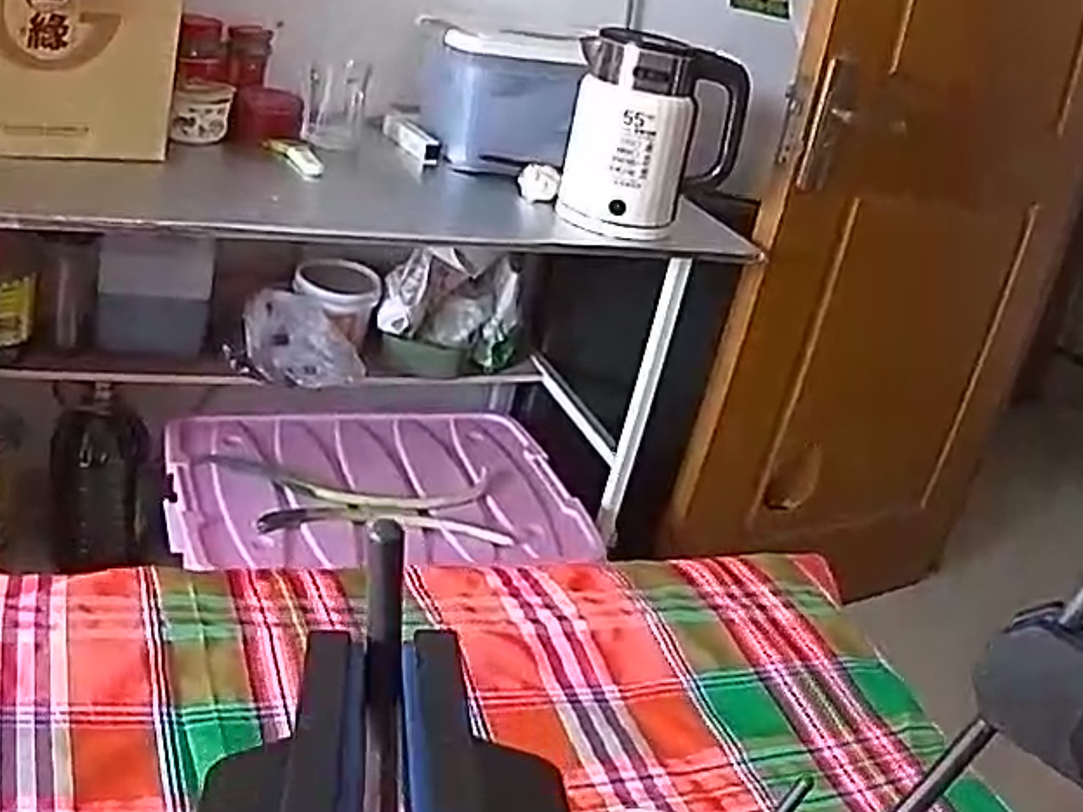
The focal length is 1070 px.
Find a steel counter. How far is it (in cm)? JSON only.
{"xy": [263, 195], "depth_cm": 119.7}
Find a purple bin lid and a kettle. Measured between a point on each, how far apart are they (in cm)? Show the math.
Purple bin lid: pixel (244, 498), depth ~ 134.3 cm
Kettle: pixel (635, 134), depth ~ 120.1 cm
Difference across the image ~ 64.0 cm
Depth difference = 134.3 - 120.1 = 14.2 cm
Total distance = sqrt(difference across the image**2 + depth difference**2) = sqrt(64.0**2 + 14.2**2) = 65.6 cm
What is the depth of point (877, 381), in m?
1.589
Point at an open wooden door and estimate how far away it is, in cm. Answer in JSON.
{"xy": [922, 4], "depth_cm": 125.2}
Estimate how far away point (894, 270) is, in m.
1.474
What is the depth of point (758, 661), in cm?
60.9
